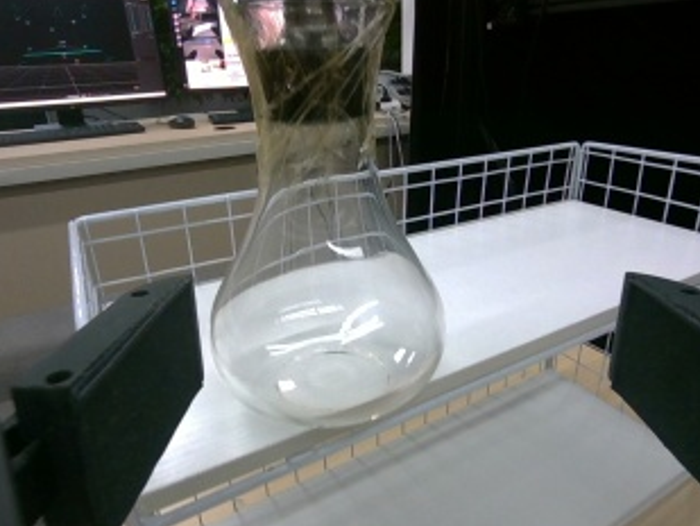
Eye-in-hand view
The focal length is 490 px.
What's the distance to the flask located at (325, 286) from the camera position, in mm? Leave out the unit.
158
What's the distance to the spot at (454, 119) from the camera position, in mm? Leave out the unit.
1383
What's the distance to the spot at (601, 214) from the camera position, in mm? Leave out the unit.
404
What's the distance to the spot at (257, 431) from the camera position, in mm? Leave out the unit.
180
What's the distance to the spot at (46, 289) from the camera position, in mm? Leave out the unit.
1371
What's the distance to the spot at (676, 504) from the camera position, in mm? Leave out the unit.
376
